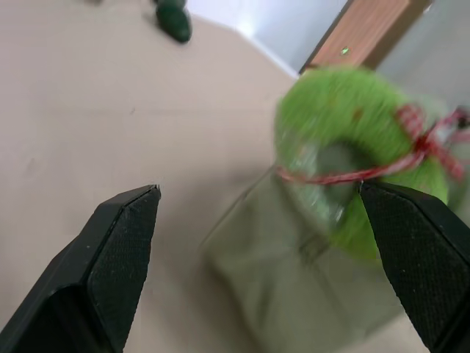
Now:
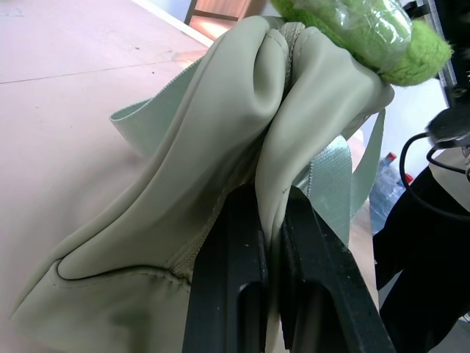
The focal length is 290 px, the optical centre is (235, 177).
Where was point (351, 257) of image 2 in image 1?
on the gripper
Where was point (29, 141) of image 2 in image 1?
[198, 166]
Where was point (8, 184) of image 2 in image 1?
[186, 195]
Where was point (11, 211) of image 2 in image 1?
[189, 216]
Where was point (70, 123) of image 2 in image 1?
[222, 158]
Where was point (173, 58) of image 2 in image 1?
hidden
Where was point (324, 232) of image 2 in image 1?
on the gripper
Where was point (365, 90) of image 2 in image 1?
out of view
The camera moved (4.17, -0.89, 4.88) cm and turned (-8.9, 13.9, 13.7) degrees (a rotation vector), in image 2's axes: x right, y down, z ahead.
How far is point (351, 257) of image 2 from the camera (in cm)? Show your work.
Same point in image 1: it moves with the camera, so can't triangulate
Depth by eye ~ 6.2 cm
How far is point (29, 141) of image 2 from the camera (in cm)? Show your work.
Same point in image 1: (198, 166)
Lens distortion: small
With the camera's turn undone = (198, 166) rotated by (8.9, -13.9, -13.7) degrees = (115, 137)
Disparity in x = 115 - 29 = 86 px
Pixels from centre = 115 - 235 = -120 px
Depth = (focal length * move right - pixels from centre * move ahead) / disparity = (290 * 4.17 - (-120) * 4.88) / 86 = (1209.3 - (-585.6)) / 86 = 1794.9 / 86 = 20.9 cm
